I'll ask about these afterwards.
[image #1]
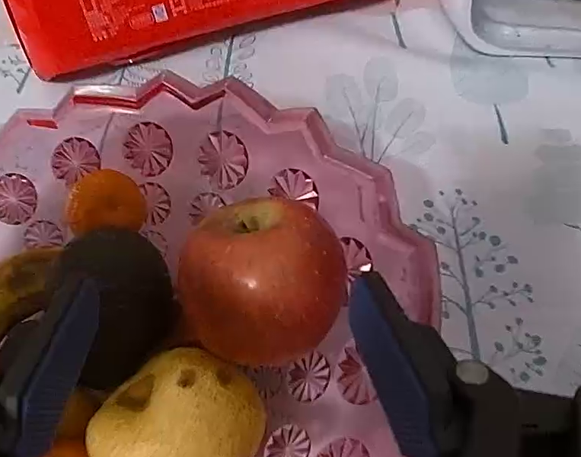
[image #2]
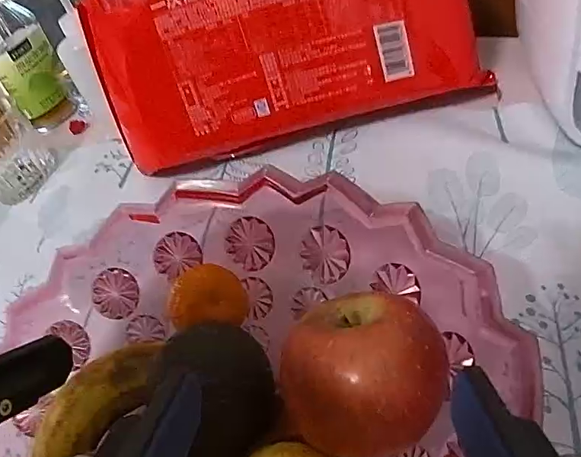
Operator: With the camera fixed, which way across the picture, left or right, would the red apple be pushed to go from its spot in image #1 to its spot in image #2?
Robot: right
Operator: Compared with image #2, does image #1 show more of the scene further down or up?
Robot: down
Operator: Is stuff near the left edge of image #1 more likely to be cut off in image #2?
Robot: no
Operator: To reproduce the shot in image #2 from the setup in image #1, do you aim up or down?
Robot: up
